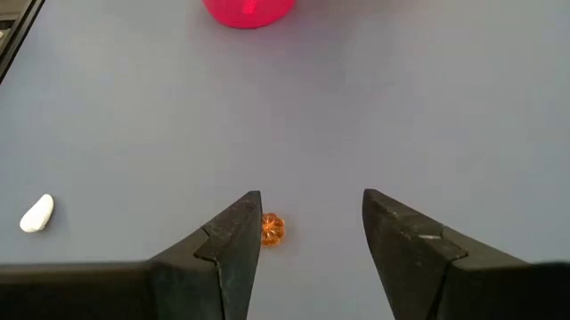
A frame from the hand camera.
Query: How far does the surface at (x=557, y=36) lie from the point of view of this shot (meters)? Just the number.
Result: 0.26
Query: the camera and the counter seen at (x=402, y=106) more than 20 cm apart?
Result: Yep
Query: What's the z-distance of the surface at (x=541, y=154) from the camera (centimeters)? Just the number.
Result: 22
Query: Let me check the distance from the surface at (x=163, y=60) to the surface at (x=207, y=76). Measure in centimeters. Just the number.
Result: 5
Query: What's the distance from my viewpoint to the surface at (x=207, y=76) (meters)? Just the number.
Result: 0.27
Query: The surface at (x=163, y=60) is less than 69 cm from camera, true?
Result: Yep
